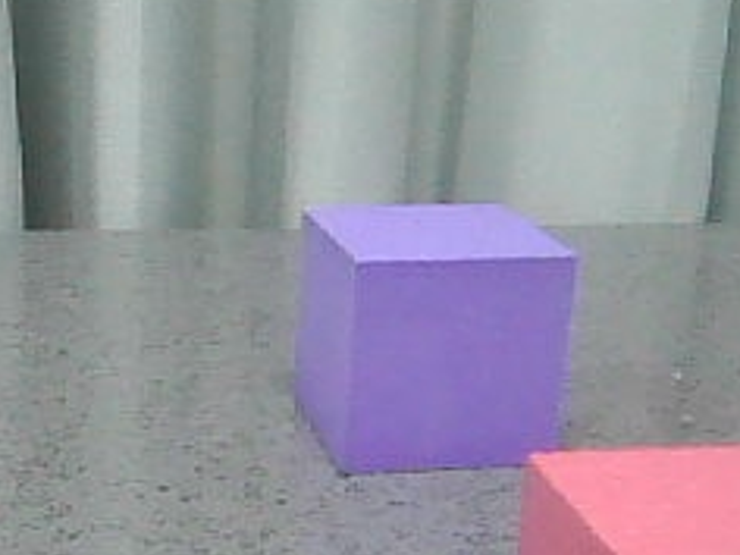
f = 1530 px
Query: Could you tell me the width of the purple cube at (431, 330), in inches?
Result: About 3.0 inches
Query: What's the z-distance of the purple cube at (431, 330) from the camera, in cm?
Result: About 40.1 centimetres
